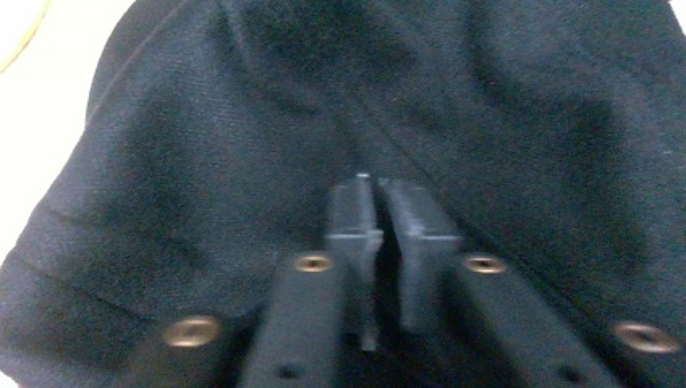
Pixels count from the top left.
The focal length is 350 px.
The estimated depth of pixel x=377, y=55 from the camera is 12 cm.
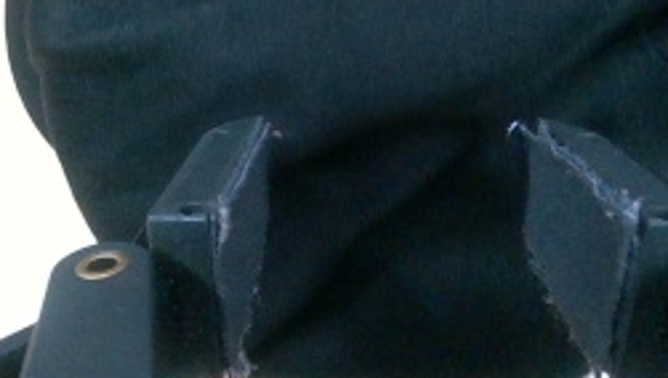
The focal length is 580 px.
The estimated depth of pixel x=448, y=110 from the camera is 12 cm.
